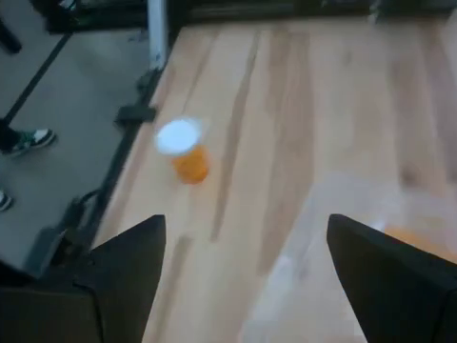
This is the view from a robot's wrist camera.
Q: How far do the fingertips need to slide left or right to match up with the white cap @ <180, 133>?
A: left by 5.0 centimeters
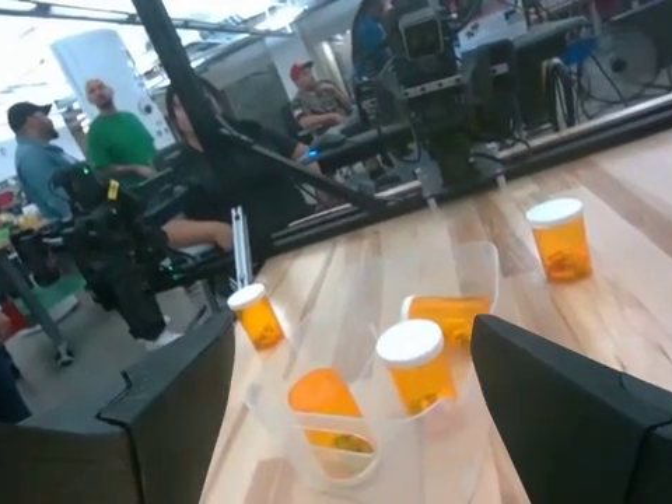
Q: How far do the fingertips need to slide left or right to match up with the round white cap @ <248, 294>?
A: left by 8.3 centimeters
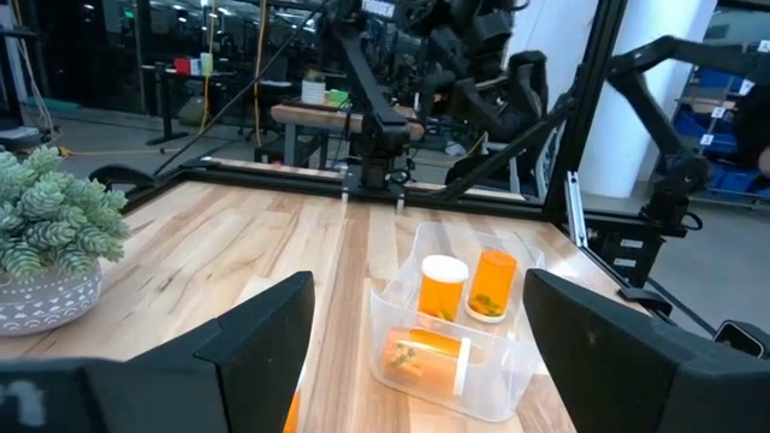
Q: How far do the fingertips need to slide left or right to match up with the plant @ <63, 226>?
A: left by 26.5 centimeters
